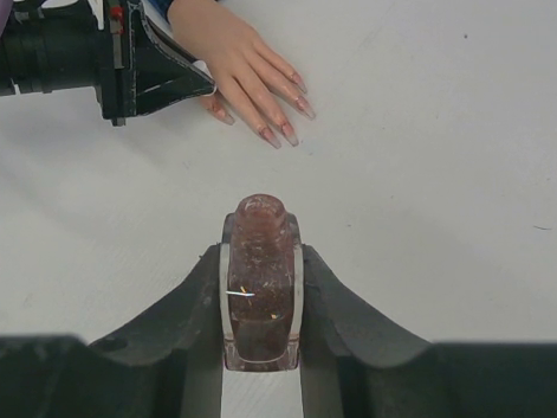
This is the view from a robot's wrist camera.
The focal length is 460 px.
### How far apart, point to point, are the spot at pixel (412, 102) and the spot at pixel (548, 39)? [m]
~0.150 m

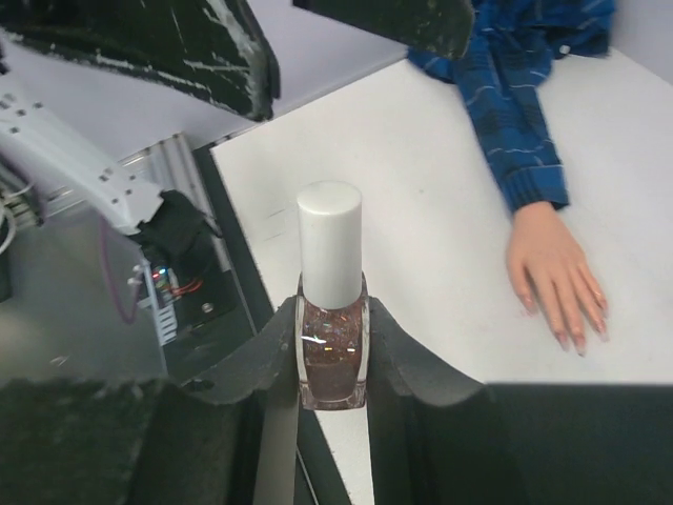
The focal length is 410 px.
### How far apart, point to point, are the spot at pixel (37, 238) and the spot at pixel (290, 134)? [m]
~0.489 m

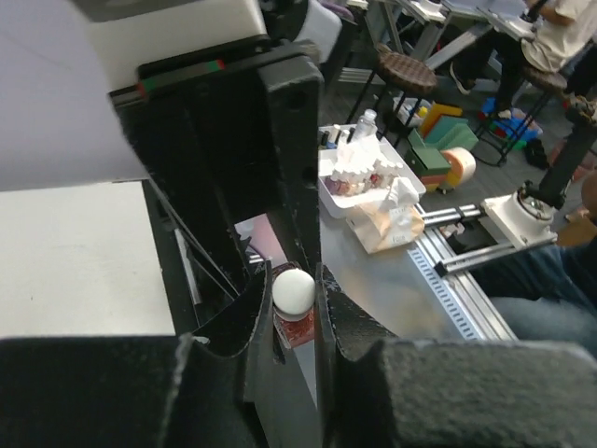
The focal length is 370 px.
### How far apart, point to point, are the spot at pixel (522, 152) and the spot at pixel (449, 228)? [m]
~2.919 m

